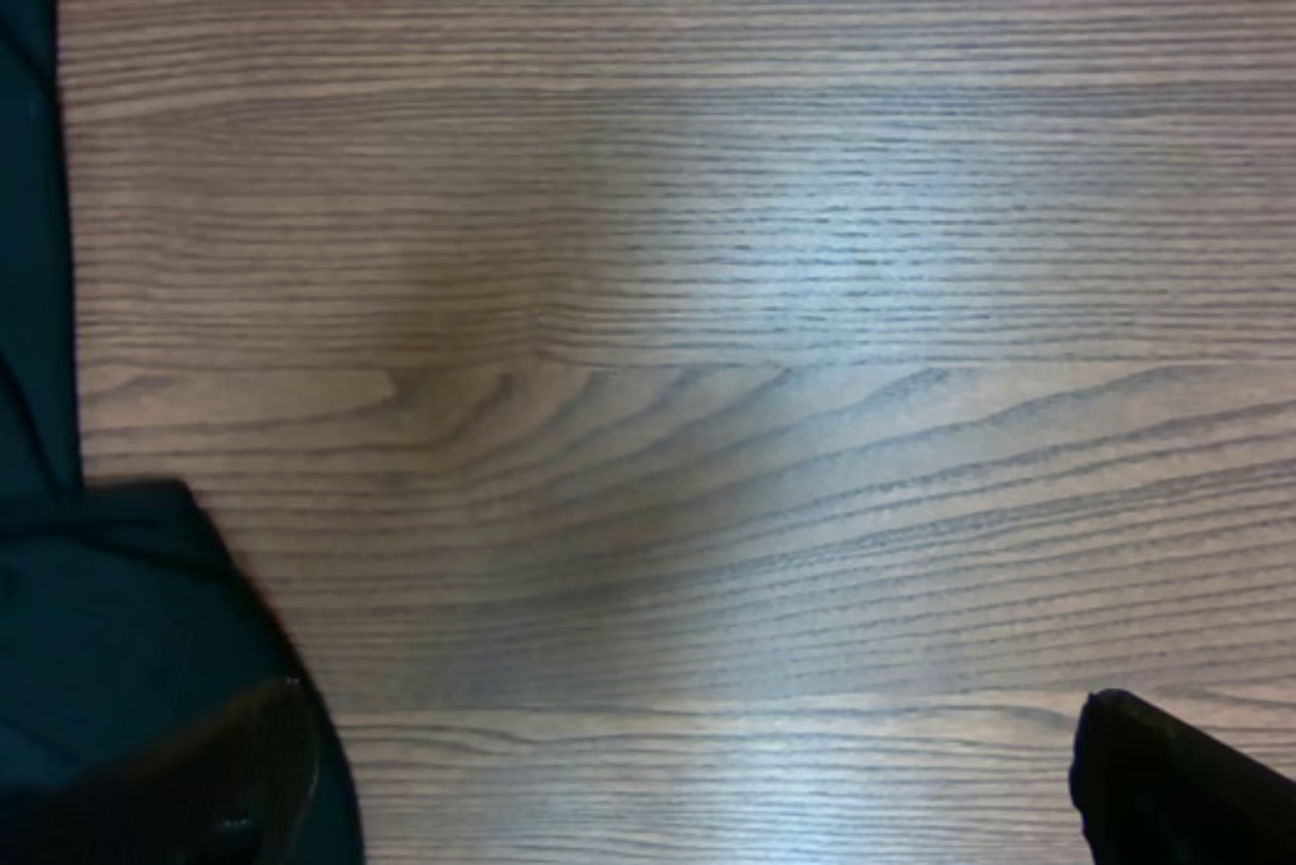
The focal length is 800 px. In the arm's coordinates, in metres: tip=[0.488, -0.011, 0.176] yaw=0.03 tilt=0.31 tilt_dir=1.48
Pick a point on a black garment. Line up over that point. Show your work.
Black garment: pixel (94, 628)
Where the gripper would land: (676, 466)
Offset right in the picture ≈ -0.196 m
Offset up in the picture ≈ -0.054 m
Picture right, in the arm's axes = (cos(yaw), sin(yaw)) = (cos(0.03), sin(0.03)) = (1.000, 0.030)
Picture up, in the arm's axes = (-sin(yaw), cos(yaw)) = (-0.030, 1.000)
Move = offset right × picture right + offset up × picture up = -0.196 × (1.000, 0.030) + (-0.054) × (-0.030, 1.000) = (-0.194, -0.060) m
Target = tip + move = (0.488, -0.011) + (-0.194, -0.060) = (0.294, -0.071) m
Distance to move = √((-0.194)² + (-0.060)²) = 0.203 m
Lined up before moving (within 0.02 m)? 0.203 ≥ 0.02, so no
